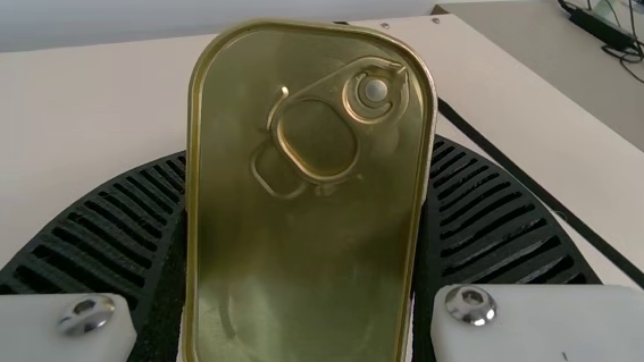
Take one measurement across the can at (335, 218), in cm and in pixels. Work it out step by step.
True size ≈ 5.2 cm
Endpoints: (188, 214), (418, 221)
Size in pixels = √((418 - 188)² + (221 - 214)²) = 230 px
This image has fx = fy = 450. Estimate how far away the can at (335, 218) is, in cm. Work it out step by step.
Distance = focal length · true size / size in pixels = 450 · 5.2 / 230 = 10.2 cm
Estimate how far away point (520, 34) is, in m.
0.90
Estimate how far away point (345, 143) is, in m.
0.10
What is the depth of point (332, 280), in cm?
10.3
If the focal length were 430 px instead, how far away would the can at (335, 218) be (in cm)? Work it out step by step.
Distance = focal length · true size / size in pixels = 430 · 5.2 / 230 = 9.7 cm
